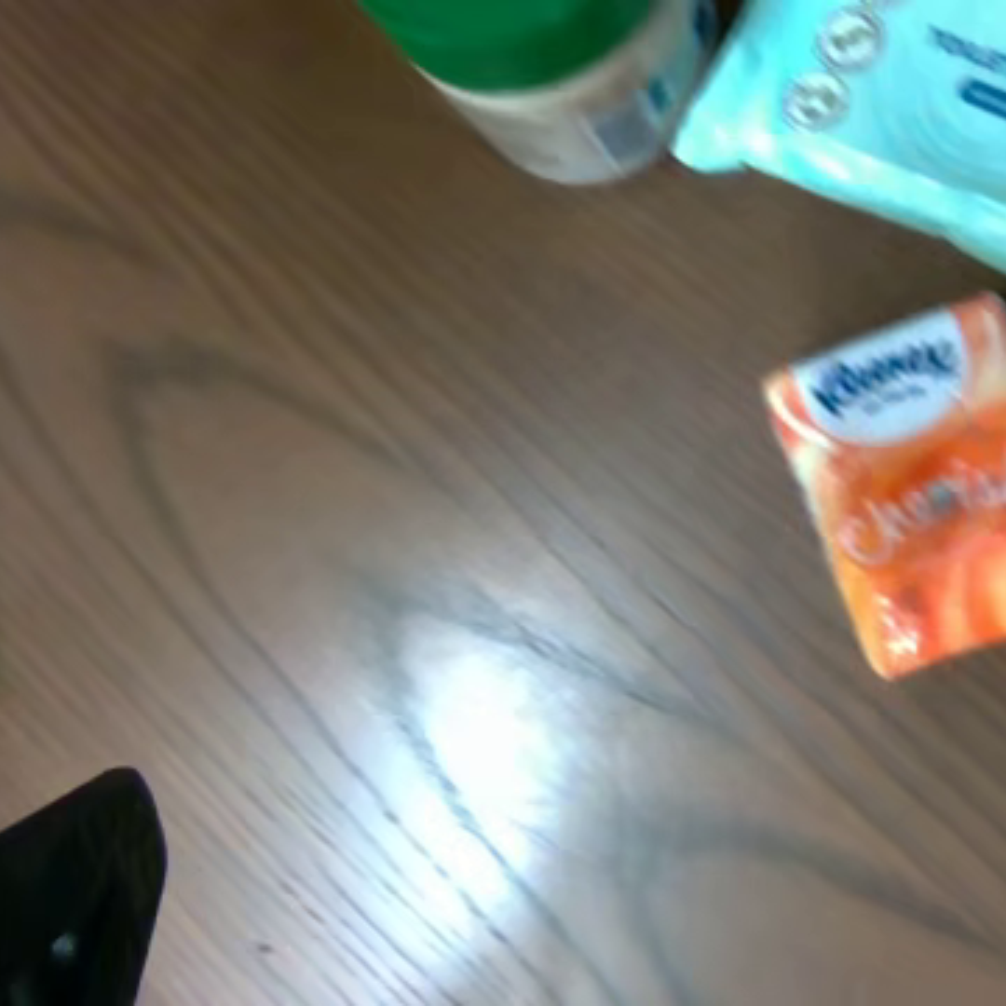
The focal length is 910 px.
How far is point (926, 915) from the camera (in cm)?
22.3
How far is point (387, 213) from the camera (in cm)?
25.6
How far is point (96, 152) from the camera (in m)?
0.281
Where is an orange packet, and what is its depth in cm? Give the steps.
Position in the image: (912, 423)
Endpoints: (877, 334), (998, 641)
Apparent span = √((998 - 877)² + (641 - 334)²) = 330 px
True span ≈ 7.0 cm
Distance = focal length · true span / apparent span = 910 · 7.0 / 330 = 19.3 cm
